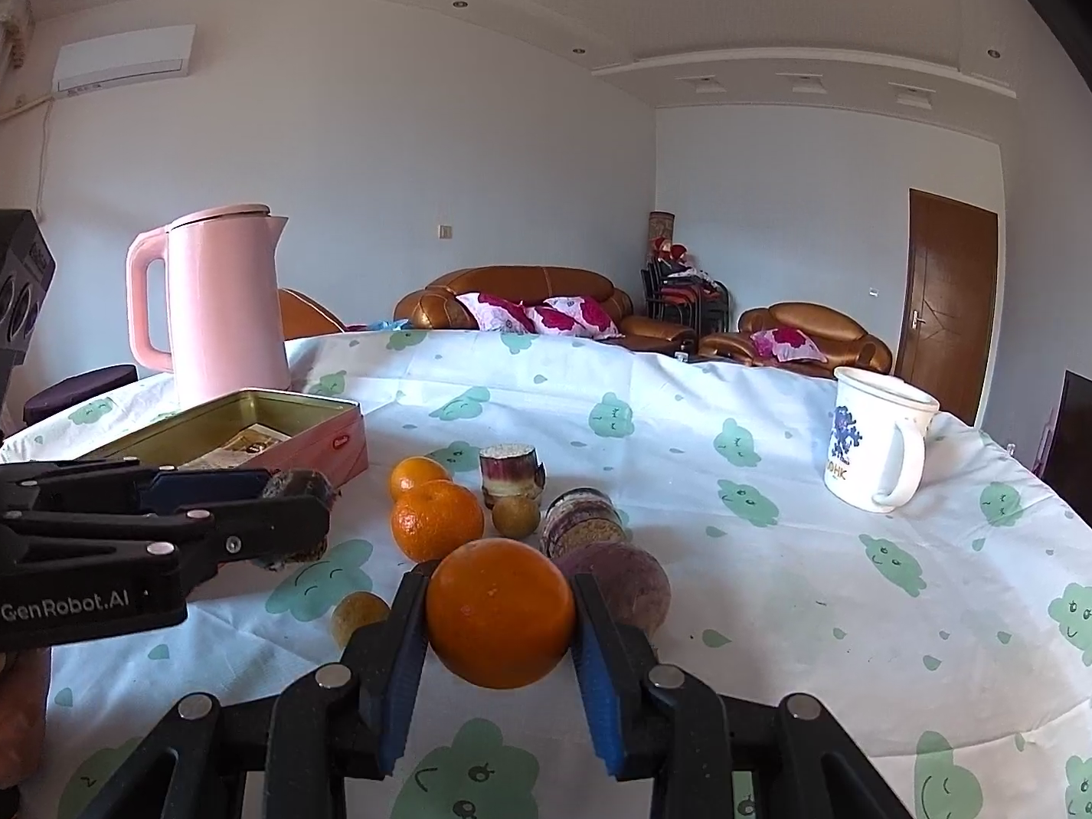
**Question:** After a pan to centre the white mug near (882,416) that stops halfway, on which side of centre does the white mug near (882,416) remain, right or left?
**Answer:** Right

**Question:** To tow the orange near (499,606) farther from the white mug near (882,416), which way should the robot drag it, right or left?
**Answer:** Left

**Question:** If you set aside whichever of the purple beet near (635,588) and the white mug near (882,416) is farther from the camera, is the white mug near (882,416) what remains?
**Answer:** No

